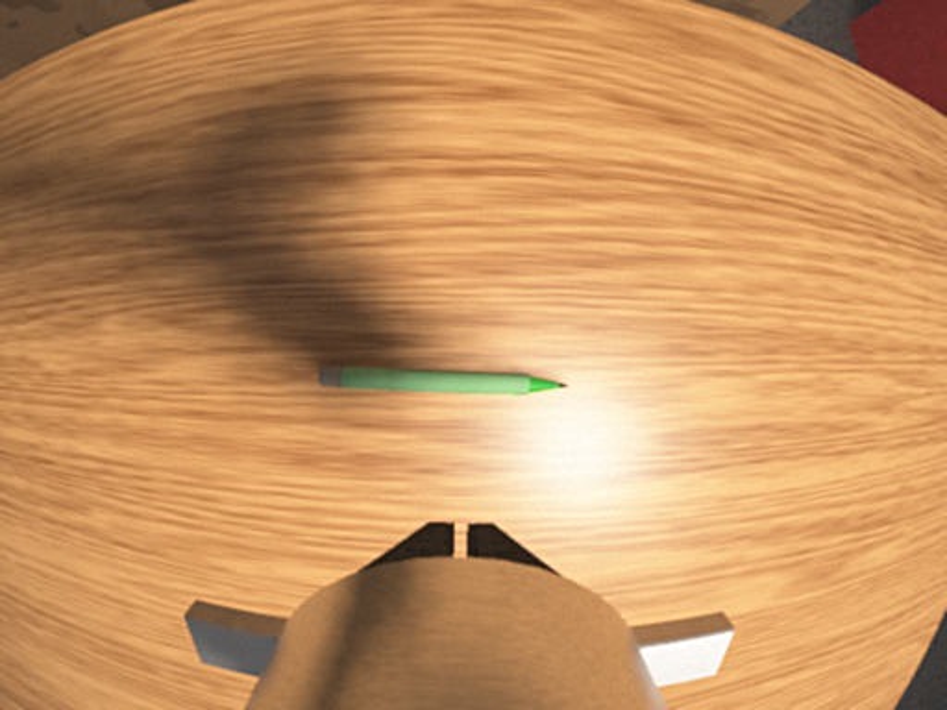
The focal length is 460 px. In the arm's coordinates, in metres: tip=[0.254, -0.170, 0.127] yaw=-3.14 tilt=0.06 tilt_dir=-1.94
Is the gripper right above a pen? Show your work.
Pen: at (433, 381)
Going straight down, the gripper lands at: (458, 439)
Offset right in the image ≈ -0.010 m
Offset up in the image ≈ 0.026 m
Image right, in the arm's axes = (cos(yaw), sin(yaw)) = (cos(-3.14), sin(-3.14)) = (-1.000, -0.002)
Image up, in the arm's axes = (-sin(yaw), cos(yaw)) = (0.002, -1.000)
Move = offset right × image right + offset up × image up = -0.010 × (-1.000, -0.002) + 0.026 × (0.002, -1.000) = (0.010, -0.026) m
Target = tip + move = (0.254, -0.170) + (0.010, -0.026) = (0.264, -0.196) m
Length of the move = √(0.010² + (-0.026)²) = 0.028 m
Lined up (within 0.02 m)? 0.028 ≥ 0.02, so no
